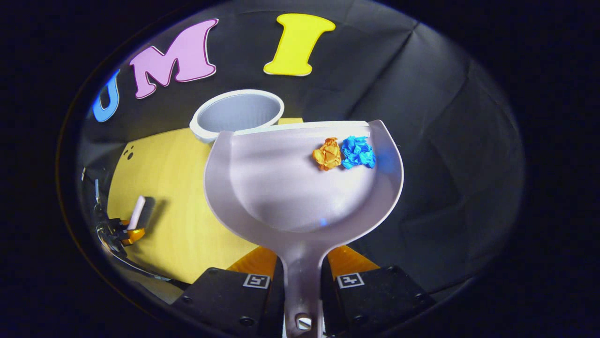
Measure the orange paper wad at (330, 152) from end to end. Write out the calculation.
True size ≈ 3.2 cm
Endpoints: (315, 159), (340, 148)
Size in pixels = √((340 - 315)² + (159 - 148)²) = 27 px
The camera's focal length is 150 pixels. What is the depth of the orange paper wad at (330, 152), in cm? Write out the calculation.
Distance from the camera = focal length × true size / size in pixels = 150 × 3.2 / 27 = 17.8 cm
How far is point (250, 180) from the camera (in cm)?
17.0
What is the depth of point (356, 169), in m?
0.166
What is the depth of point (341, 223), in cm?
14.4
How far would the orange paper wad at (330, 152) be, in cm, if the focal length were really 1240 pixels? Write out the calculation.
Distance from the camera = focal length × true size / size in pixels = 1240 × 3.2 / 27 = 147.0 cm
